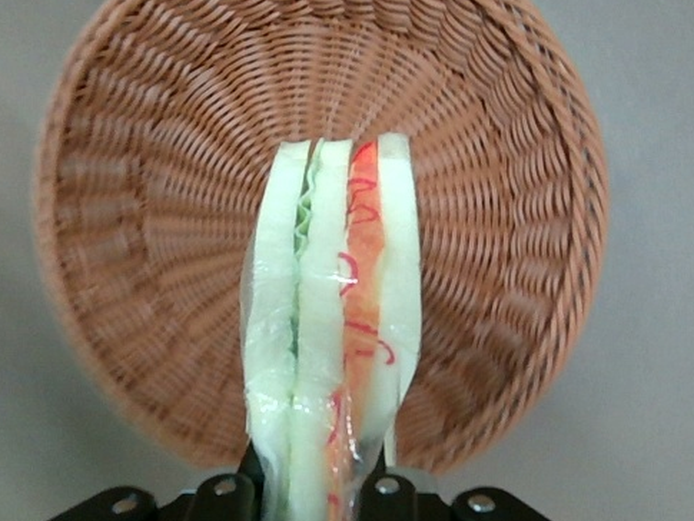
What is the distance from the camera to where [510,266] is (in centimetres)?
30.0

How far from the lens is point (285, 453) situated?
0.127 metres

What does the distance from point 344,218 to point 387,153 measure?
3.1cm

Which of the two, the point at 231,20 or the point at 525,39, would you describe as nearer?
the point at 525,39

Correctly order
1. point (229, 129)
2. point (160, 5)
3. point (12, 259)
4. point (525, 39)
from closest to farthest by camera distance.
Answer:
point (525, 39), point (160, 5), point (229, 129), point (12, 259)

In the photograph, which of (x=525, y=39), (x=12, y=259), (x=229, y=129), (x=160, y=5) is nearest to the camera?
(x=525, y=39)

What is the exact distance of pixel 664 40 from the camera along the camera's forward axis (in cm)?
28.7

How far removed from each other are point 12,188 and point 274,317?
301 mm

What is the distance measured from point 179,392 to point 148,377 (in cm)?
2.0

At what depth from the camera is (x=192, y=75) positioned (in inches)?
12.67

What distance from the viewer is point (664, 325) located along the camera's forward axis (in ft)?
0.999

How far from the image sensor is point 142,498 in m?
0.113

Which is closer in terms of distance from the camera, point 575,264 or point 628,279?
point 575,264

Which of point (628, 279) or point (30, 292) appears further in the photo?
point (30, 292)

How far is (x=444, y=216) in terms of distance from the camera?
1.003 ft

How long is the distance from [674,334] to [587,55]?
162mm

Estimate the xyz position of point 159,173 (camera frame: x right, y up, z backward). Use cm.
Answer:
(-11.1, 5.1, -33.2)

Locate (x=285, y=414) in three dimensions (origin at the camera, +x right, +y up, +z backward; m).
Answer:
(-0.014, -0.036, -0.130)

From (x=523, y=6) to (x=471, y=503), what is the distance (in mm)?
226

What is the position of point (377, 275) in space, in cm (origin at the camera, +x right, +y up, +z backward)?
(0.9, -0.4, -15.5)

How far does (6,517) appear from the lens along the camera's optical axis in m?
0.395

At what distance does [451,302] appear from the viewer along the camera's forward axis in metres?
0.310

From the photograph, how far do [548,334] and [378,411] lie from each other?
15.6 cm
